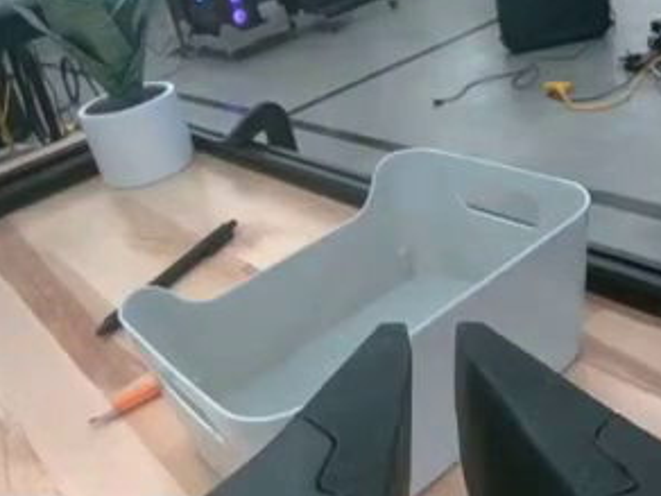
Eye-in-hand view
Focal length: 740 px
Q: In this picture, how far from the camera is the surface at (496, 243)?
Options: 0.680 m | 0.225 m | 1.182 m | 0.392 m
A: 0.392 m
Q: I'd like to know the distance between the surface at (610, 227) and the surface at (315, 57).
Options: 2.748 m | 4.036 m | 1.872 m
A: 2.748 m
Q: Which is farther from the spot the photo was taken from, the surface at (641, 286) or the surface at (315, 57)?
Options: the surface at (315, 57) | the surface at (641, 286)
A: the surface at (315, 57)
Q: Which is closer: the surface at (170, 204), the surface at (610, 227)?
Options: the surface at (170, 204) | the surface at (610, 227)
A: the surface at (170, 204)
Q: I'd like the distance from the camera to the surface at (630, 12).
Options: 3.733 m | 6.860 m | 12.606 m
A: 3.733 m
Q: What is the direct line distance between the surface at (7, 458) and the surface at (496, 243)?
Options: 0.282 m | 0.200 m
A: 0.282 m
